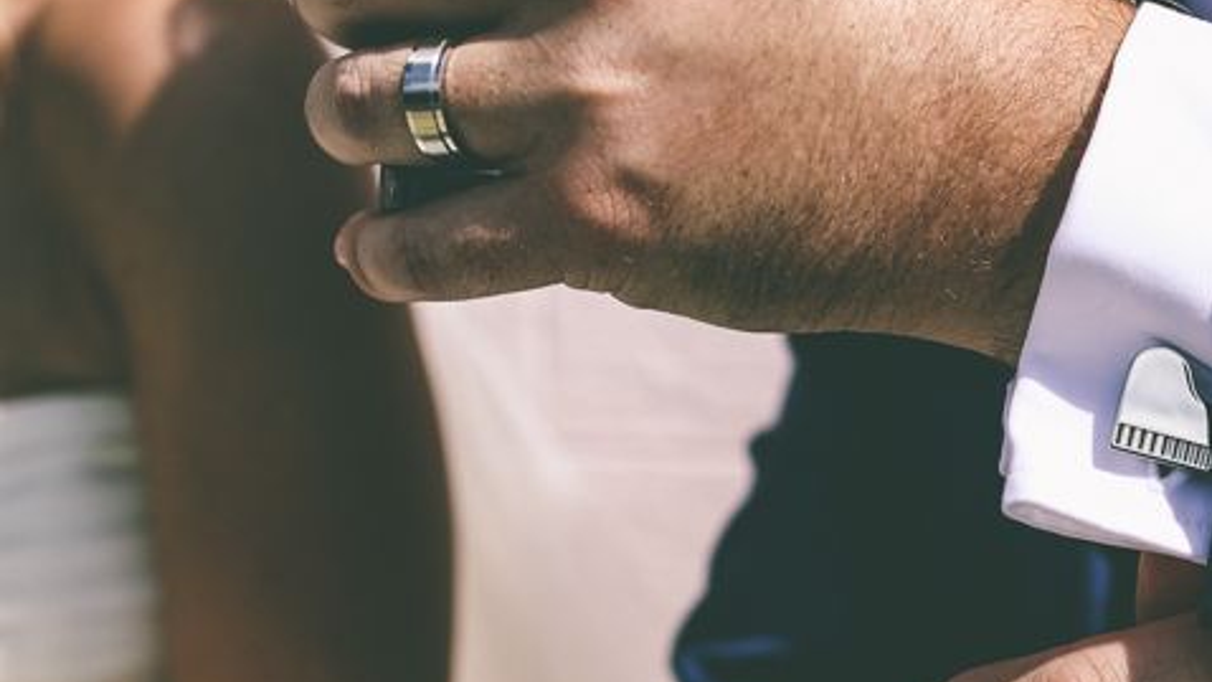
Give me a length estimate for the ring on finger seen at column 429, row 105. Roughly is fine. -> 2 centimeters.
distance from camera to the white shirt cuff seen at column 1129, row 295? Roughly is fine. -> 47 centimeters.
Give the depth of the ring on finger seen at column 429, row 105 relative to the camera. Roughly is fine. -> 44 centimeters.
